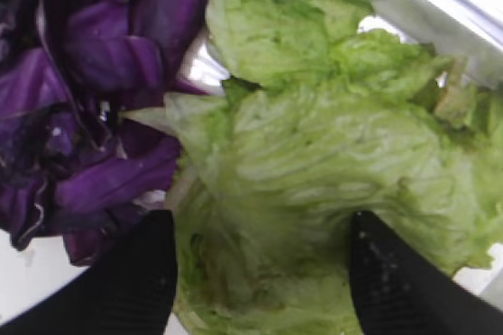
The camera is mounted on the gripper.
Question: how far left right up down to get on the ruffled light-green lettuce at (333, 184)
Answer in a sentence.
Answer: Centering the claw on the ruffled light-green lettuce at (333, 184) means moving it 1.8 cm right and 1.8 cm up.

